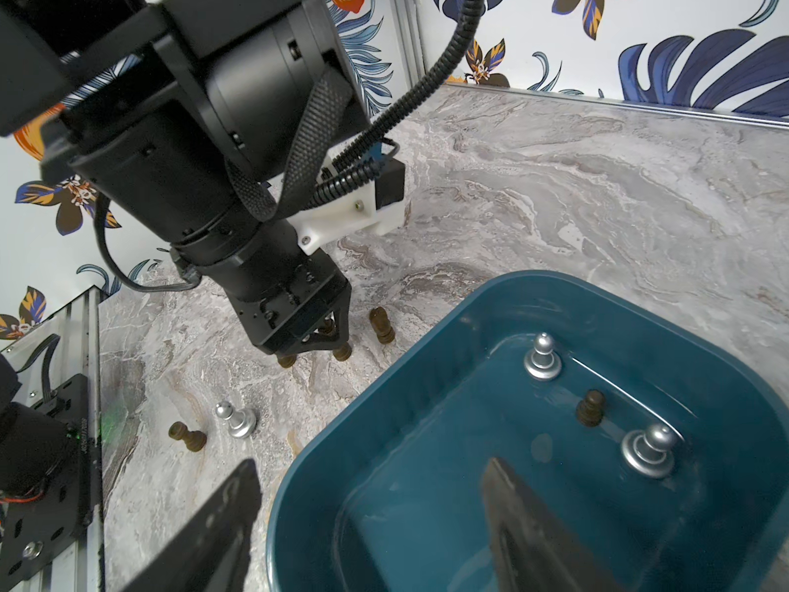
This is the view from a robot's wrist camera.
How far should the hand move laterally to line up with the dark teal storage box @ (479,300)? 7.5 centimeters right
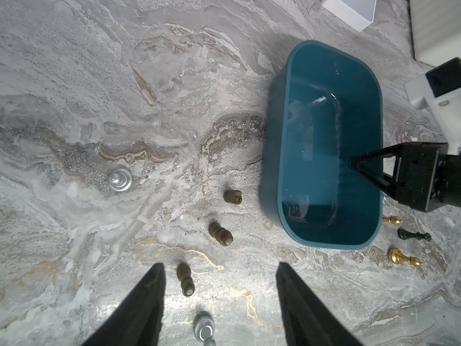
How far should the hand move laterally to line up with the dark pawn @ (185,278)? 4.0 centimeters left
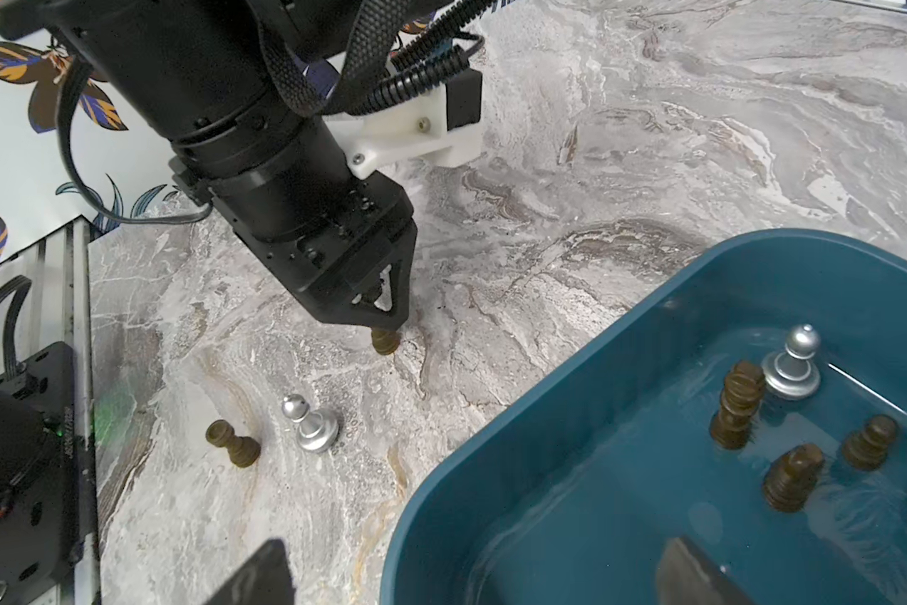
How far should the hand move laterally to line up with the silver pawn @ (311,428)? 9.9 centimeters left
